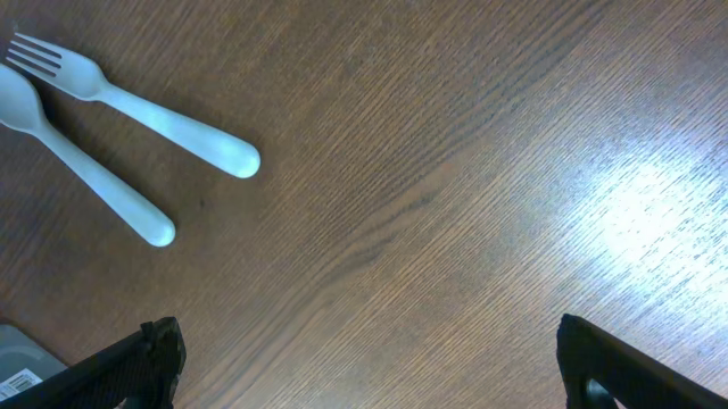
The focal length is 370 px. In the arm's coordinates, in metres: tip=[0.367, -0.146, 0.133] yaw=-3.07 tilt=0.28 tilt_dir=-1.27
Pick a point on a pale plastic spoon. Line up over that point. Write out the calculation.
Pale plastic spoon: pixel (21, 109)
Spot straight below the gripper: (376, 224)
Offset right in the image ≈ -0.221 m
Offset up in the image ≈ 0.071 m
Image right, in the arm's axes = (cos(yaw), sin(yaw)) = (cos(-3.07), sin(-3.07)) = (-0.997, -0.072)
Image up, in the arm's axes = (-sin(yaw), cos(yaw)) = (0.072, -0.997)
Move = offset right × image right + offset up × image up = -0.221 × (-0.997, -0.072) + 0.071 × (0.072, -0.997) = (0.225, -0.055) m
Target = tip + move = (0.367, -0.146) + (0.225, -0.055) = (0.592, -0.201) m
Length of the move = √(0.225² + (-0.055)²) = 0.232 m
Lined up to begin with (within 0.02 m)? 0.232 ≥ 0.02, so no
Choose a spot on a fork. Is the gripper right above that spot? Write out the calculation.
Fork: pixel (76, 77)
Spot straight below the gripper: (376, 224)
Offset right in the image ≈ -0.183 m
Offset up in the image ≈ 0.090 m
Image right, in the arm's axes = (cos(yaw), sin(yaw)) = (cos(-3.07), sin(-3.07)) = (-0.997, -0.072)
Image up, in the arm's axes = (-sin(yaw), cos(yaw)) = (0.072, -0.997)
Move = offset right × image right + offset up × image up = -0.183 × (-0.997, -0.072) + 0.090 × (0.072, -0.997) = (0.189, -0.077) m
Target = tip + move = (0.367, -0.146) + (0.189, -0.077) = (0.556, -0.223) m
Length of the move = √(0.189² + (-0.077)²) = 0.204 m
Lined up (within 0.02 m)? 0.204 ≥ 0.02, so no
